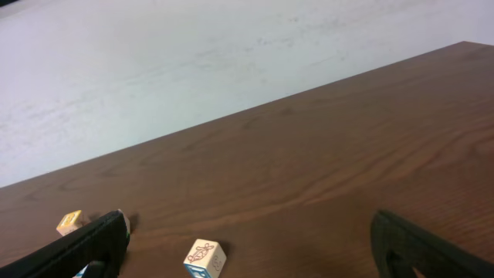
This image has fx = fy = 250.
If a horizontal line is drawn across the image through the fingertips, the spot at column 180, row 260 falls below it.
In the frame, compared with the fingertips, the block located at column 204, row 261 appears lower.
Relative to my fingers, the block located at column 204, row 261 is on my left.
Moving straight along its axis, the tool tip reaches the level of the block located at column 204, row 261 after 11 cm.
